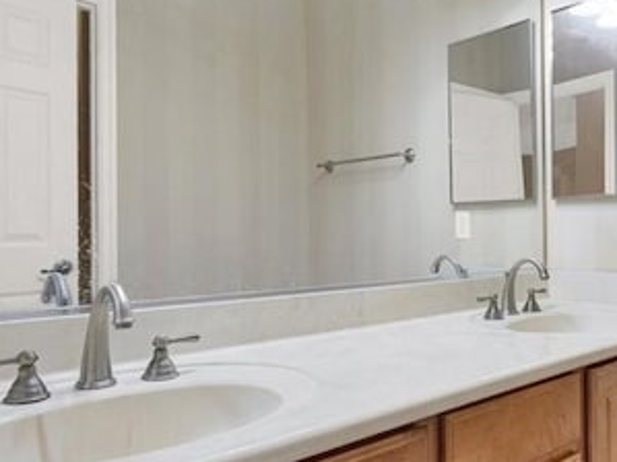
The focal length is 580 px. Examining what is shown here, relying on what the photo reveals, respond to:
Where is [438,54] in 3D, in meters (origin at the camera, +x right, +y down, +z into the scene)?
(0.42, -0.56, 1.79)

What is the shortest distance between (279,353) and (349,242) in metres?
0.42

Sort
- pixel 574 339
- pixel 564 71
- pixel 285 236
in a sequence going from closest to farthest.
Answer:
pixel 574 339
pixel 285 236
pixel 564 71

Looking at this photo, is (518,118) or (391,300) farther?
(518,118)

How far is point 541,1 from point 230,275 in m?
1.49

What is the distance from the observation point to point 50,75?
1210mm

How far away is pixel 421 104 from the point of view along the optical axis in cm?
175

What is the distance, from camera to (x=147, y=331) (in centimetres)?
124

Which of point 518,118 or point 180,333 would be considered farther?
point 518,118

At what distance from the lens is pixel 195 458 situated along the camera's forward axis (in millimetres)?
698

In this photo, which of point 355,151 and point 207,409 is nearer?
point 207,409

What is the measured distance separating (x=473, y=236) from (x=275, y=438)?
4.15 ft

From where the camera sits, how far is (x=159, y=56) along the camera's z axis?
51.7 inches

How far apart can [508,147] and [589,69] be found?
372mm

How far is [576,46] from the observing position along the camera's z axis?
183 centimetres

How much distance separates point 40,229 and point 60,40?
36cm

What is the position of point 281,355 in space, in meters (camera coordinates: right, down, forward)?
(-0.04, 0.26, 1.25)

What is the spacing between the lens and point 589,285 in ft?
5.86

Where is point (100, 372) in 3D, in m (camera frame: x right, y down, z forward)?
(-0.33, 0.23, 1.07)

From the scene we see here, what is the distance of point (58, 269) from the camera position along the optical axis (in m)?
1.21

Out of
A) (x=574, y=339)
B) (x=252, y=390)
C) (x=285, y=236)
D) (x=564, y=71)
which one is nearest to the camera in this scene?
(x=252, y=390)

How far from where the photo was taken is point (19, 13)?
1.19 metres

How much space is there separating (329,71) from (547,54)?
36.1 inches
